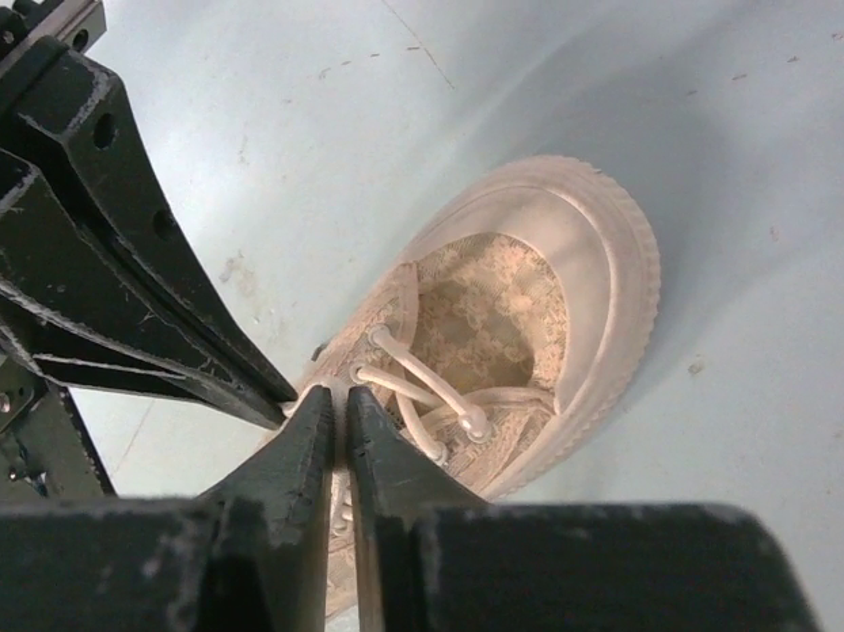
### Down or up: in the picture, where is the thin dark scratch located at (430, 57) compared with the shoe located at (490, 342)?
Up.

### With the thin dark scratch located at (430, 57) held fixed, is a leftward move what the gripper needs to line up with it? (Y/N)
N.

### Is the gripper located left or right of the shoe located at (490, 342) in the camera view?
Left.

